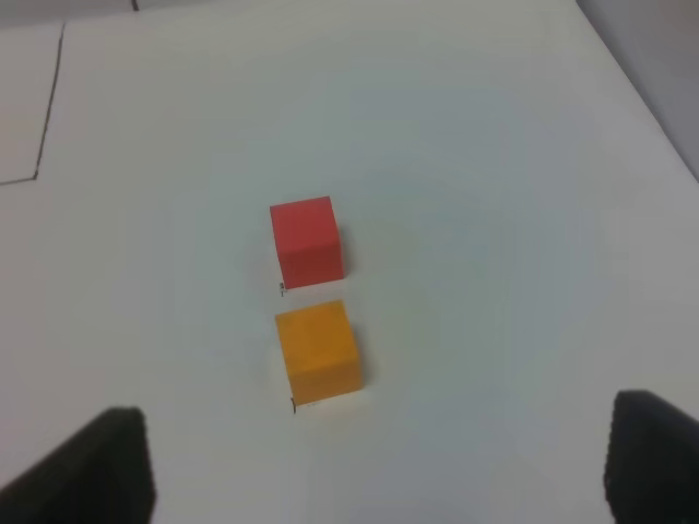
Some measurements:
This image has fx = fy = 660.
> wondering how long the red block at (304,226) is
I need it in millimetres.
57 millimetres.
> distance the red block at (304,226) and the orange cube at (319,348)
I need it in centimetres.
9 centimetres.
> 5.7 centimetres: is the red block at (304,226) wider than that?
No.
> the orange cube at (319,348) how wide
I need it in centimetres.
4 centimetres.
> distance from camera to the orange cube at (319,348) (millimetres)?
373 millimetres.
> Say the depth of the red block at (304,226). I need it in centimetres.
42 centimetres.
